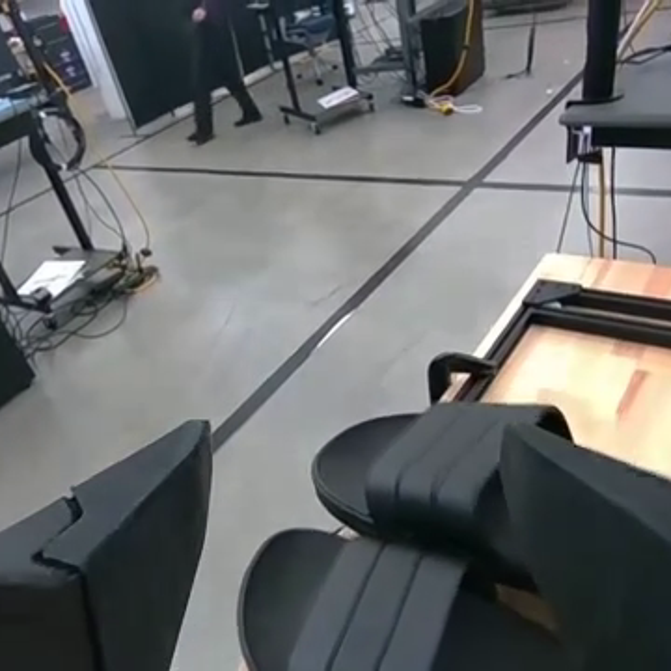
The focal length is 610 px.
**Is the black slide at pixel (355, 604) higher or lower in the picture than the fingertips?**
lower

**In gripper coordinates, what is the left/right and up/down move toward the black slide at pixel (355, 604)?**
right 1.7 cm, down 19.2 cm

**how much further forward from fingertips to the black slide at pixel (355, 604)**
roughly 16.3 cm

